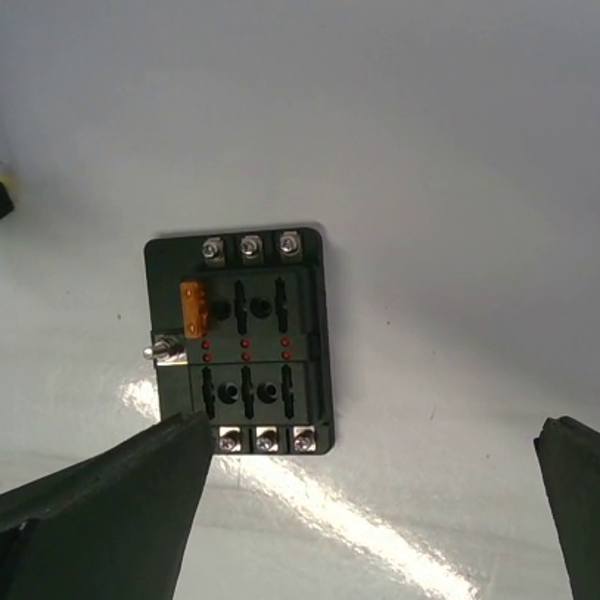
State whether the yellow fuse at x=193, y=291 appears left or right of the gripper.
Left
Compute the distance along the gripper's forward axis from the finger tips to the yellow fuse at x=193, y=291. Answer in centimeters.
~6.2 cm
